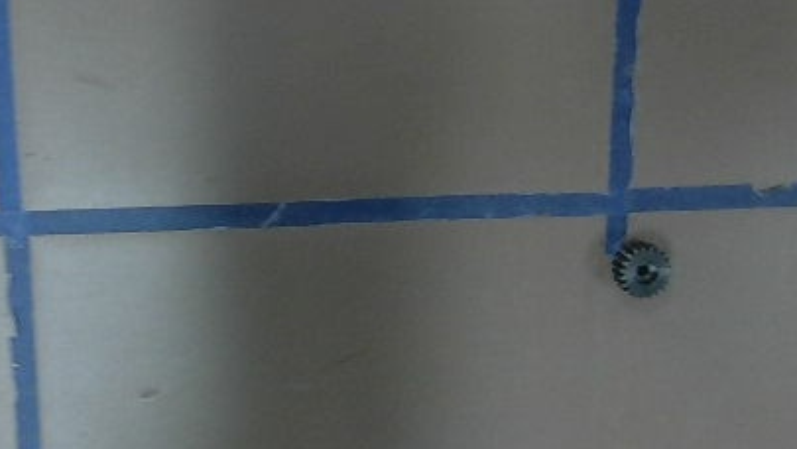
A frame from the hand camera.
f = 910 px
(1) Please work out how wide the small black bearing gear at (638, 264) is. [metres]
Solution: 0.023
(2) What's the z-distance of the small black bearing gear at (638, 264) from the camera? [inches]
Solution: 14.2
